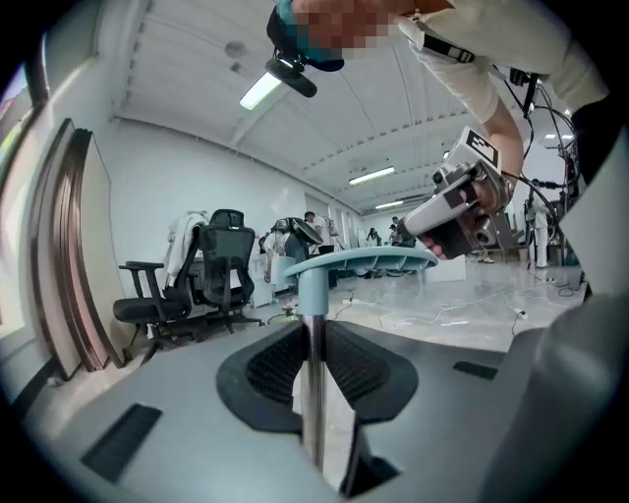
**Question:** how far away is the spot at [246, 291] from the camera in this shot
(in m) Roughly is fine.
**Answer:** 1.4m

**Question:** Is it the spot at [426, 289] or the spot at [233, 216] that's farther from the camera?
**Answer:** The spot at [426, 289]

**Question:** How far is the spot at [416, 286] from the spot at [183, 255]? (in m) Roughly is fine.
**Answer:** 2.7m

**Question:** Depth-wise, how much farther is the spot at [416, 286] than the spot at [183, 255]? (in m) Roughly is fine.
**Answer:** 0.7m

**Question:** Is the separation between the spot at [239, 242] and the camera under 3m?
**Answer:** Yep

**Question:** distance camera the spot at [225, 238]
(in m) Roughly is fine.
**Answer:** 1.3m

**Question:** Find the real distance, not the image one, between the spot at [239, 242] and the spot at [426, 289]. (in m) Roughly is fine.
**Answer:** 2.3m

